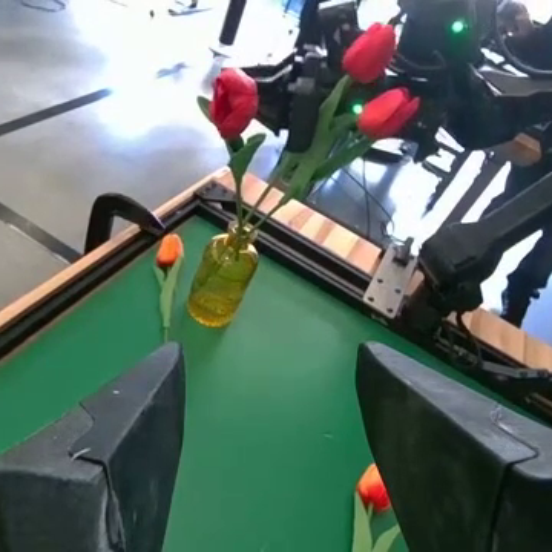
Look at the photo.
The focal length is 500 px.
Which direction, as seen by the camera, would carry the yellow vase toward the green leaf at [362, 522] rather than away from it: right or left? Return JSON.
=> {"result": "right"}
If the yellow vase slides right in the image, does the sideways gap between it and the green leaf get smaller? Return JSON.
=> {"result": "yes"}
